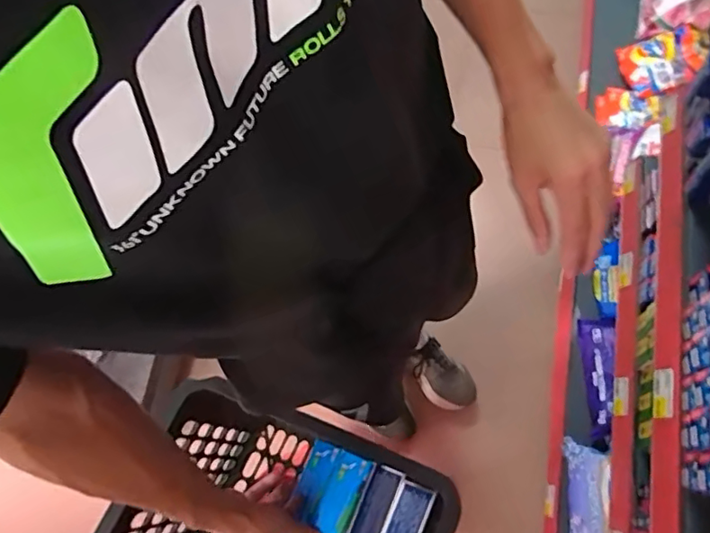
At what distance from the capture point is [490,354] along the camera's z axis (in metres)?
1.322

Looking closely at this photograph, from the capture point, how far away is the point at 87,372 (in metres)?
0.412

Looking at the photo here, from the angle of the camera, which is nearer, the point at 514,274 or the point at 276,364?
the point at 276,364

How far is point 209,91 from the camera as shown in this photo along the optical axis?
22.7 cm

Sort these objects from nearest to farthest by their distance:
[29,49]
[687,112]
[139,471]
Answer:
[29,49] → [139,471] → [687,112]

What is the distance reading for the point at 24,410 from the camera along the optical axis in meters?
0.360

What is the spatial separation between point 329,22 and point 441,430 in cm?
124.5

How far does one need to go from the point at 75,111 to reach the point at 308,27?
9.9 cm

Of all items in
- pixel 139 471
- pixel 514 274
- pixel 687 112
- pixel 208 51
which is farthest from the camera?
pixel 514 274

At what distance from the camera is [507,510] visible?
120.8 centimetres

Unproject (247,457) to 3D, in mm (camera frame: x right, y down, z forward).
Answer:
(-151, 288, 861)

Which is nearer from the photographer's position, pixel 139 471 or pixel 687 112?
pixel 139 471

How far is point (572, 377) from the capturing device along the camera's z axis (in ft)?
3.695

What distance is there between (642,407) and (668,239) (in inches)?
10.44

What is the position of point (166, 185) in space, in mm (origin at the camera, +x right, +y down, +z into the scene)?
(-71, -32, 237)

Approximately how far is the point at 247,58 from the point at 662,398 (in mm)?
656

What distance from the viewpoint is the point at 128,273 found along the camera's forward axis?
259 mm

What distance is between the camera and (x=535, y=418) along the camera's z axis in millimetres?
1222

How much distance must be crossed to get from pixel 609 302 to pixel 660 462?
57.3cm

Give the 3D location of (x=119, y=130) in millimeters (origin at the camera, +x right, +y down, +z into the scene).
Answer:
(-77, -46, 208)

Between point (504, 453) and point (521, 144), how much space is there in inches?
40.67

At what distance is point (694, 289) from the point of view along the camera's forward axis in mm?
659

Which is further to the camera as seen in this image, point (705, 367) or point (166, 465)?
point (705, 367)
